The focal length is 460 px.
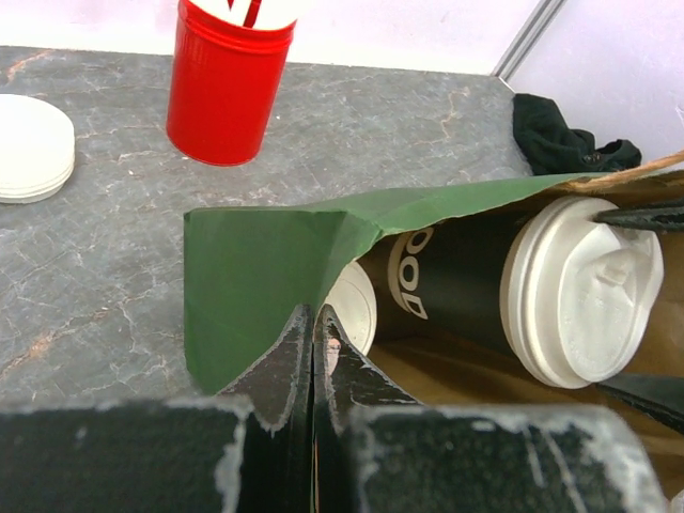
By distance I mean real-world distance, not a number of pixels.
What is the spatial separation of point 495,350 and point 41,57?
0.549m

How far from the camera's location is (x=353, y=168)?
57.0cm

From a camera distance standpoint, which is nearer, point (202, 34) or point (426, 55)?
point (202, 34)

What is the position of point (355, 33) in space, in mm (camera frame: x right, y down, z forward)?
(20, -345, 715)

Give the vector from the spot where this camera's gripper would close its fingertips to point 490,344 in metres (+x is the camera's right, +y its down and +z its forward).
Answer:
(0.083, 0.025, 0.087)

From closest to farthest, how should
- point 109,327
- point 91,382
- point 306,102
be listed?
point 91,382
point 109,327
point 306,102

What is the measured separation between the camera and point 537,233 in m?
0.198

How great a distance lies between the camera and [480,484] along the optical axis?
0.030m

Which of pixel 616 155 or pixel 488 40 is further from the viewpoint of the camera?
pixel 488 40

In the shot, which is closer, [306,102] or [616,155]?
[306,102]

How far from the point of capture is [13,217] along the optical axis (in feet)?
1.195

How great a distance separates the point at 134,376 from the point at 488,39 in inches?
33.17

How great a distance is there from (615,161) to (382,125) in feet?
1.214

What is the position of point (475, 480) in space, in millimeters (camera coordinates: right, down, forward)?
(9, 15, 31)

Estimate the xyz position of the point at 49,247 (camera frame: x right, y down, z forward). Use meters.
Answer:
(-0.237, -0.007, 0.361)

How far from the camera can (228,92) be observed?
42.2 centimetres

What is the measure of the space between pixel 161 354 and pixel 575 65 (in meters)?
0.854

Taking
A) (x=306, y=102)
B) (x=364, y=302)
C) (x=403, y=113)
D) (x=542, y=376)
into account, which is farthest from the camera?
(x=403, y=113)

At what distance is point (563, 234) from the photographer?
0.196 meters

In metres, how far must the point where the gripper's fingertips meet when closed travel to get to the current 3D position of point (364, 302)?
0.123

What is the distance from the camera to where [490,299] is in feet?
0.730

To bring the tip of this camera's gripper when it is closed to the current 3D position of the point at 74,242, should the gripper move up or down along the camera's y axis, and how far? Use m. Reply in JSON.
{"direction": "up", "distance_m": 0.031}

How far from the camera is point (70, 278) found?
0.351 metres

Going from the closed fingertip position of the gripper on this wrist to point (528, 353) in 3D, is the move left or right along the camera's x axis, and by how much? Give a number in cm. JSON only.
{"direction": "right", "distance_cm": 9.0}

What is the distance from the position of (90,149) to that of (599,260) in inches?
17.30

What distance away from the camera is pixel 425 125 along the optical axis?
69.9 cm
